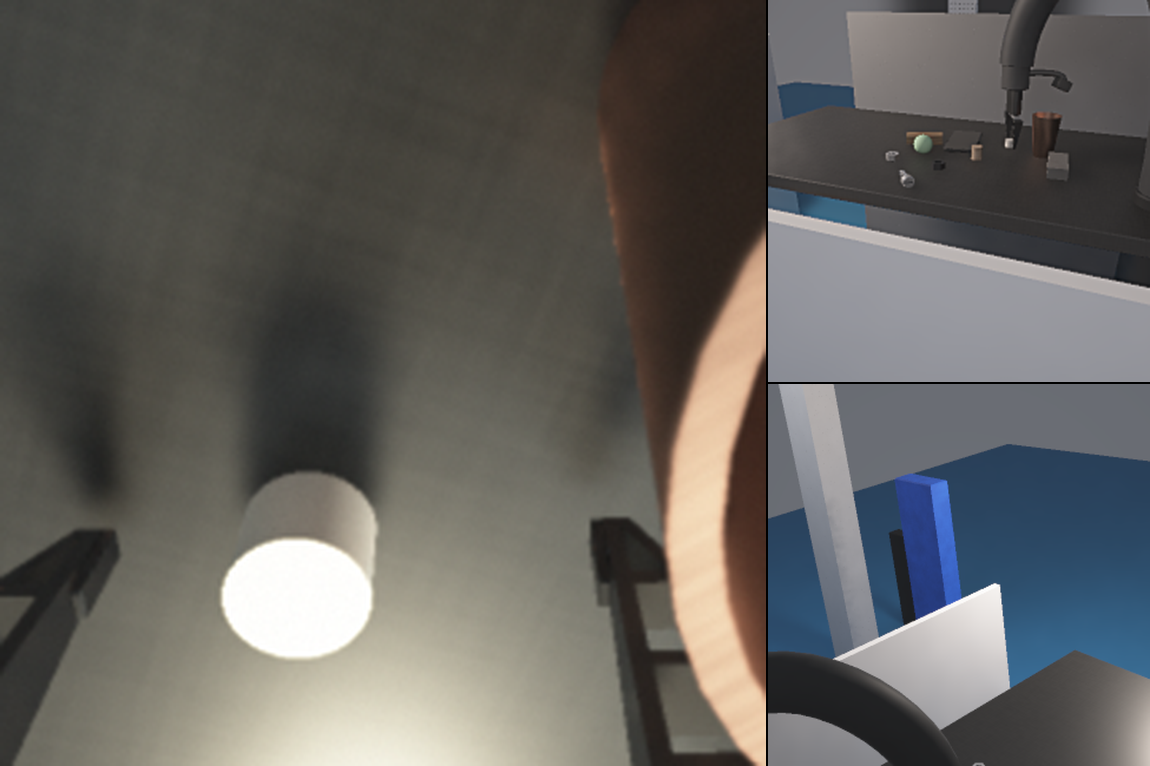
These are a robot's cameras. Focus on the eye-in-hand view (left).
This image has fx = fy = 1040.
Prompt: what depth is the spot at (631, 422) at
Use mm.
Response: About 161 millimetres

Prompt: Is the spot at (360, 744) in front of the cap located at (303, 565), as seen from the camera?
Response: Nope

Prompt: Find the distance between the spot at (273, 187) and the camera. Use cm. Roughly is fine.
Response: About 15 centimetres

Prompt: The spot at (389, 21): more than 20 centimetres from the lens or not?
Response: Nope

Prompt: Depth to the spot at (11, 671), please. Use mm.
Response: About 139 millimetres

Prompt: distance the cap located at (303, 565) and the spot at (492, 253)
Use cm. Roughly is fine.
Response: About 5 centimetres

